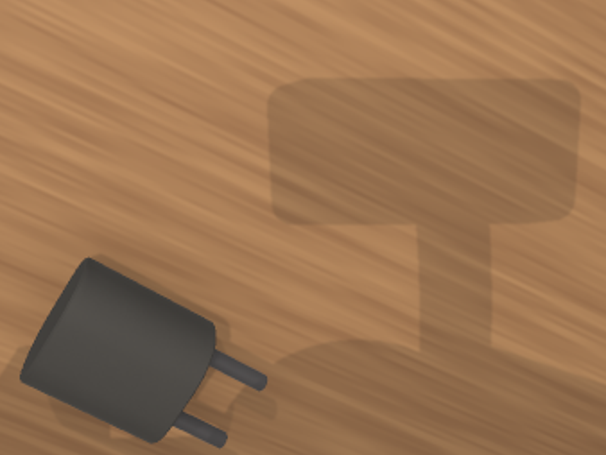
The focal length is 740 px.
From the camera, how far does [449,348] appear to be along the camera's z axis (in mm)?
208

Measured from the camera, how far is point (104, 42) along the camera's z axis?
16.4cm

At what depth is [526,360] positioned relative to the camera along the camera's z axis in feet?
0.701

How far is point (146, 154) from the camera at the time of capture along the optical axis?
17.5 centimetres

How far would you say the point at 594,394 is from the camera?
221 millimetres

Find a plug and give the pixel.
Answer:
(128,355)

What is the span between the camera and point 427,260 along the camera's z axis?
198mm

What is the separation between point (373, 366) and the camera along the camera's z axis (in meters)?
0.206

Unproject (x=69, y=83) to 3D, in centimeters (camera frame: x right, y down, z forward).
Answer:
(-5.4, -3.4, 16.6)

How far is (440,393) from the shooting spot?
212 millimetres
